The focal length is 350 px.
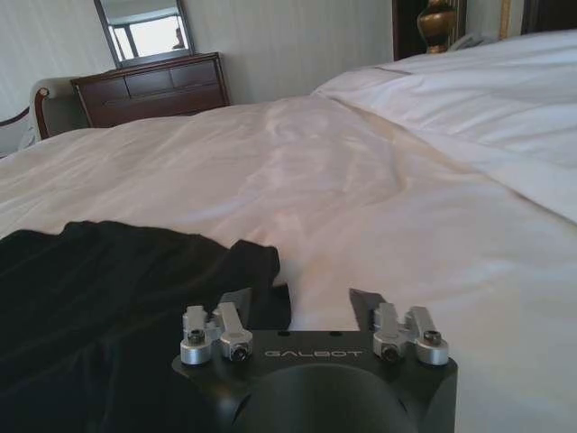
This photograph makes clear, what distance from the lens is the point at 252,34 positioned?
9.967ft

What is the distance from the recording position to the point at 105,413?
0.630 ft

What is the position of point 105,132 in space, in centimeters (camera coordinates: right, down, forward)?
(-64.4, -31.1, 125.9)

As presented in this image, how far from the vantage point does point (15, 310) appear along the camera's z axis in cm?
29.0

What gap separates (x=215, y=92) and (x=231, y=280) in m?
2.74

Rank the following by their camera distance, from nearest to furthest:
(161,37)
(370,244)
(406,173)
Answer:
1. (370,244)
2. (406,173)
3. (161,37)

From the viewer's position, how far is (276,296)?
26.9cm

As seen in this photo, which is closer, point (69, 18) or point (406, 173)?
point (406, 173)

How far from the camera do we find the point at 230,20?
2980 millimetres

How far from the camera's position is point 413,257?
27.3 cm

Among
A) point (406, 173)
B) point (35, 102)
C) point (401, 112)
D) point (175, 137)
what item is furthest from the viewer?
point (35, 102)

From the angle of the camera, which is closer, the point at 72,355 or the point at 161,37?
the point at 72,355

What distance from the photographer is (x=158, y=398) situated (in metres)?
0.20

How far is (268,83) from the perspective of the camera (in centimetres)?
320.8

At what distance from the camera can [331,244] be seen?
320 mm

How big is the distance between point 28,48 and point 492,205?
12.406 feet

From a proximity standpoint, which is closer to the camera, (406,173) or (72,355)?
(72,355)

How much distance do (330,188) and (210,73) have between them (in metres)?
2.58

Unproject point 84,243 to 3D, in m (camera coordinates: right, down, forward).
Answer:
(-0.221, 0.027, 0.387)

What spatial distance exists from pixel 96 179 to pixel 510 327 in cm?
68.2

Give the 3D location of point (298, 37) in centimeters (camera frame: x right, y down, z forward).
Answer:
(12.7, -158.9, 307.6)

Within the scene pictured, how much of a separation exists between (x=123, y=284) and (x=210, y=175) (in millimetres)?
292

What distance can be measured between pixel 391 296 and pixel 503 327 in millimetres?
68
